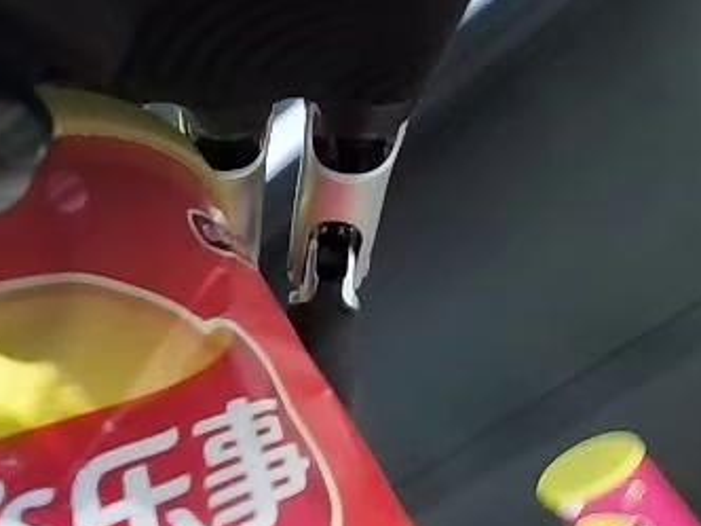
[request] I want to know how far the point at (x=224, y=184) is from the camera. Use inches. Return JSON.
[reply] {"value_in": 4.2}
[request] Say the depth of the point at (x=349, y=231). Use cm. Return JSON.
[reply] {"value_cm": 12.8}
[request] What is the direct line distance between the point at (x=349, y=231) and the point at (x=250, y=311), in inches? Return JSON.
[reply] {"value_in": 1.9}
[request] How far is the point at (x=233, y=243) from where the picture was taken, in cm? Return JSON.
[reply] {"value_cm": 8.9}
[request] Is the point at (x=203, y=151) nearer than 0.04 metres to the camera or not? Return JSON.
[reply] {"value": false}
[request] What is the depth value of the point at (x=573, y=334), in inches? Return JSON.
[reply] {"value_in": 23.9}
